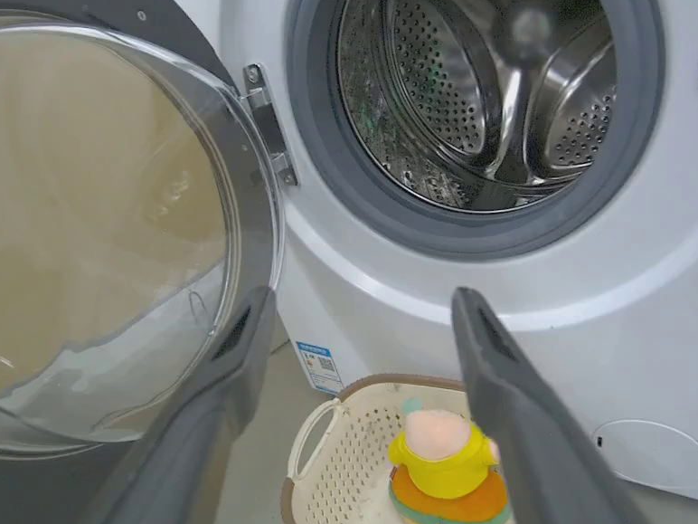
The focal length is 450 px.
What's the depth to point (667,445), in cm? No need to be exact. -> 43
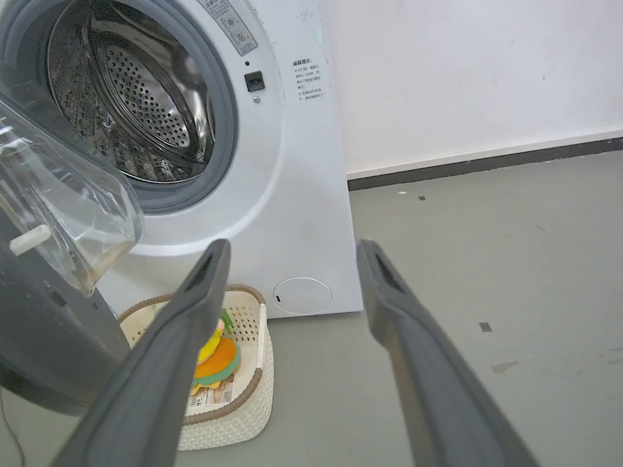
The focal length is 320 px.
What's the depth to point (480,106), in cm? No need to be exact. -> 88
